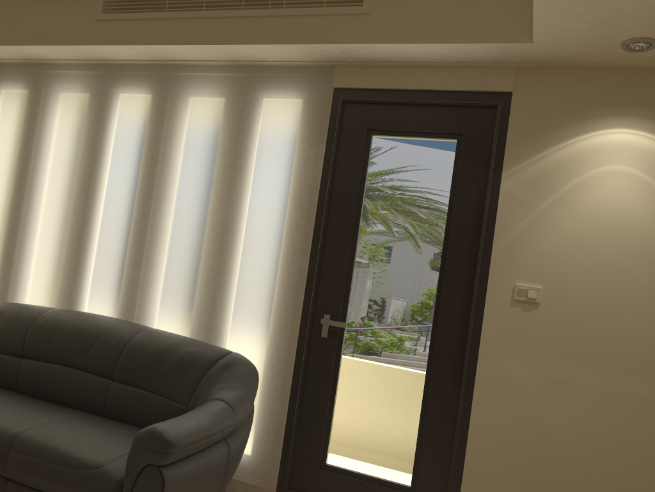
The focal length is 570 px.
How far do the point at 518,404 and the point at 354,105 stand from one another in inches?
73.5

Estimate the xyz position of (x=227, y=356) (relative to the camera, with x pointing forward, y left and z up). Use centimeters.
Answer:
(314, 55, -61)

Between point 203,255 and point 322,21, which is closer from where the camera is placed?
point 322,21

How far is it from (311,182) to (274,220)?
315mm

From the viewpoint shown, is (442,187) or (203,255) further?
(203,255)

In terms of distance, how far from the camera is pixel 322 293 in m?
3.28

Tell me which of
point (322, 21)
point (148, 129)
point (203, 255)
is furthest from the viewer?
point (148, 129)

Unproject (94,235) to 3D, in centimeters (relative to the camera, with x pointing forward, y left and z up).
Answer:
(383, 157, 7)

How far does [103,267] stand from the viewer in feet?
12.4

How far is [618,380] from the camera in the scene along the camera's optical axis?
8.91 ft

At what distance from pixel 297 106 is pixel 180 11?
106 cm

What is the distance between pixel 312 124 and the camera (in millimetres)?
3355

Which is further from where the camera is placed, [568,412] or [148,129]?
[148,129]

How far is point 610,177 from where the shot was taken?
2804mm

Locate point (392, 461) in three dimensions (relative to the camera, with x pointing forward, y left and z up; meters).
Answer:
(3.10, -0.35, -1.18)

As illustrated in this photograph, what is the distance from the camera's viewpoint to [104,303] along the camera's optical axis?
375 cm

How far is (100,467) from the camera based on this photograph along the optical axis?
245 cm

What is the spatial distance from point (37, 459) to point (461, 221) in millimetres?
2344

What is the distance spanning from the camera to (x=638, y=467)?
2655mm

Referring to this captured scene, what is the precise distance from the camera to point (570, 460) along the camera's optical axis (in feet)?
9.04

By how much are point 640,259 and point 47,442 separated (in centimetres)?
290

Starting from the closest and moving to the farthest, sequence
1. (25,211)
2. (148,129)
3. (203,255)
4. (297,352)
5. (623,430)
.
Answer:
(623,430), (297,352), (203,255), (148,129), (25,211)

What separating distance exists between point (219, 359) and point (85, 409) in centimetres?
81
